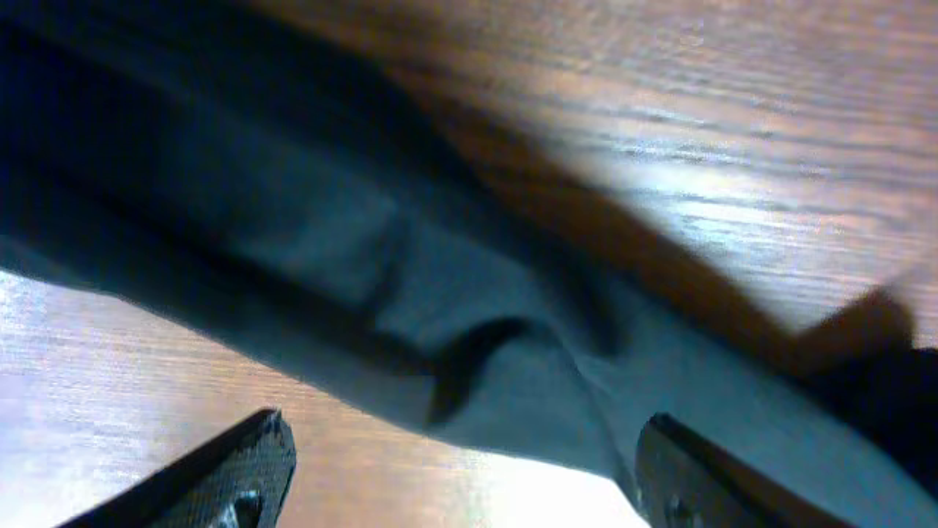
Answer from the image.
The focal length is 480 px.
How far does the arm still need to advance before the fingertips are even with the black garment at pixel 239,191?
About 46 millimeters, forward only.
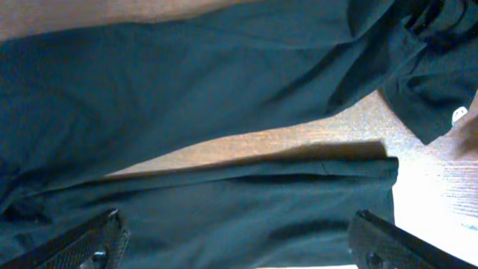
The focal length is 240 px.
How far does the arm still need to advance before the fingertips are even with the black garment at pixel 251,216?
About 134 millimeters, forward only.
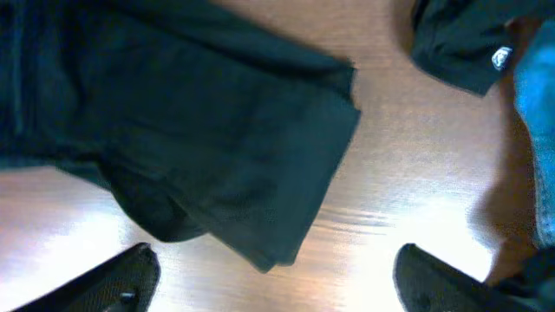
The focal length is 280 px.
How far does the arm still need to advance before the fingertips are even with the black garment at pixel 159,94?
About 250 millimeters, forward only.
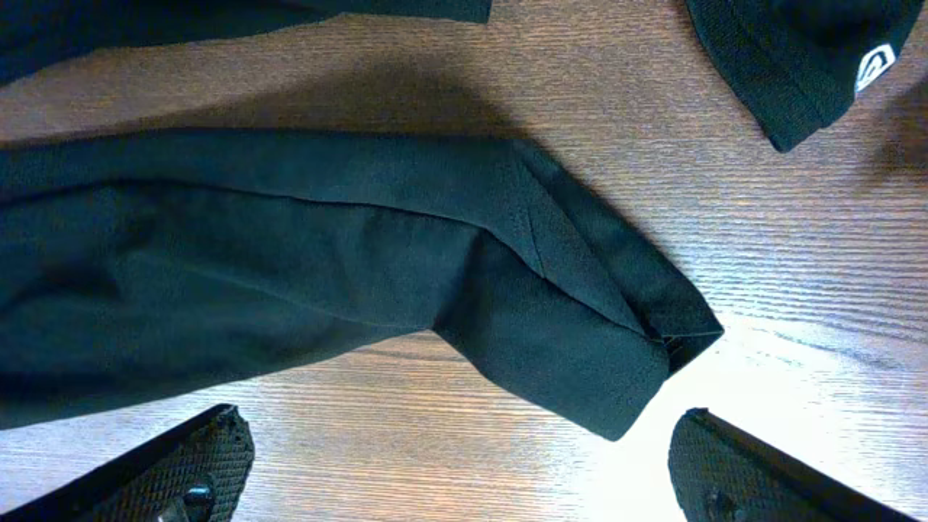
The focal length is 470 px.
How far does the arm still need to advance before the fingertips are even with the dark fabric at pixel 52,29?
About 142 millimeters, forward only.
